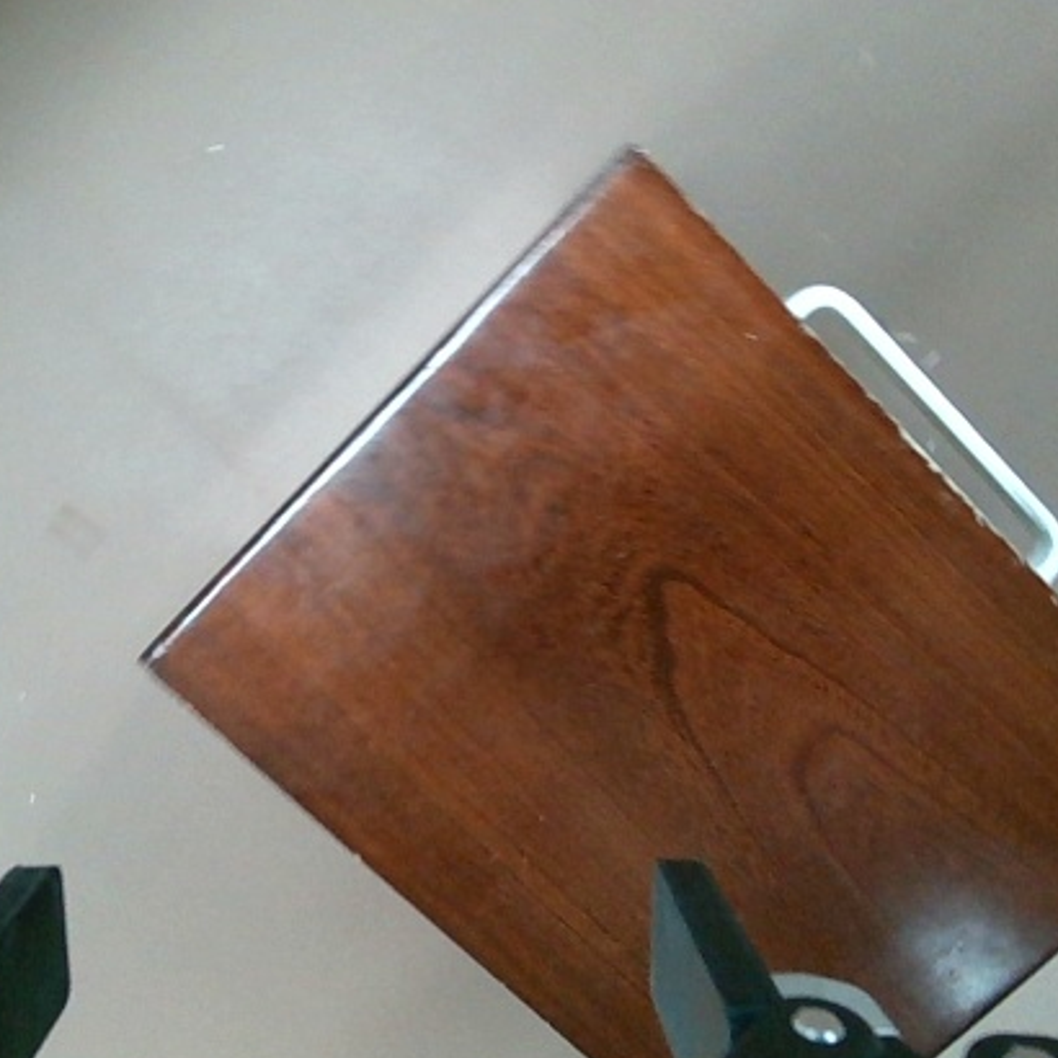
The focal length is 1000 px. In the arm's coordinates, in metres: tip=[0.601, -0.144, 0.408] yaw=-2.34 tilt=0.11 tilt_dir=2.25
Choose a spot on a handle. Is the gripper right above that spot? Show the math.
Handle: pixel (1010, 489)
Where the gripper would land: (402, 586)
Gap right in the image ≈ 0.254 m
Gap up in the image ≈ 0.022 m
Image right, in the arm's axes = (cos(yaw), sin(yaw)) = (cos(-2.34), sin(-2.34)) = (-0.696, -0.718)
Image up, in the arm's axes = (-sin(yaw), cos(yaw)) = (0.718, -0.696)
Move = gap right × image right + gap up × image up = 0.254 × (-0.696, -0.718) + 0.022 × (0.718, -0.696) = (-0.161, -0.198) m
Goal = tip + move = (0.601, -0.144) + (-0.161, -0.198) = (0.440, -0.342) m
Length of the move = √((-0.161)² + (-0.198)²) = 0.255 m
Lined up (within 0.02 m)? 0.255 ≥ 0.02, so no
